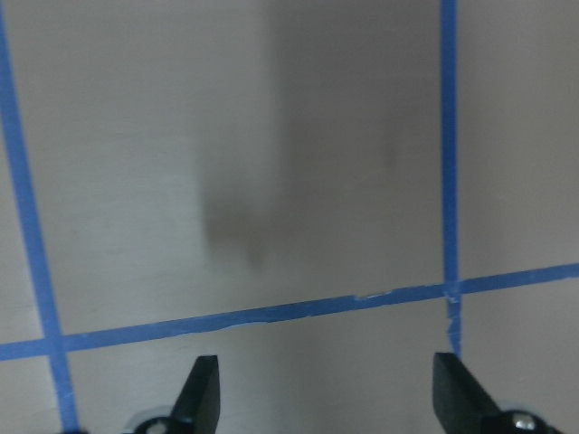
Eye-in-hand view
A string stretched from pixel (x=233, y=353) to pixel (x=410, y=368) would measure 115 millimetres.
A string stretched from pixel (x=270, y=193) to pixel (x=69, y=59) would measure 125 millimetres.
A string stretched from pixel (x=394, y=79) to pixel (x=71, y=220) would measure 197 millimetres.
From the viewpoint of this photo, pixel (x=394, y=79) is 241 millimetres away.
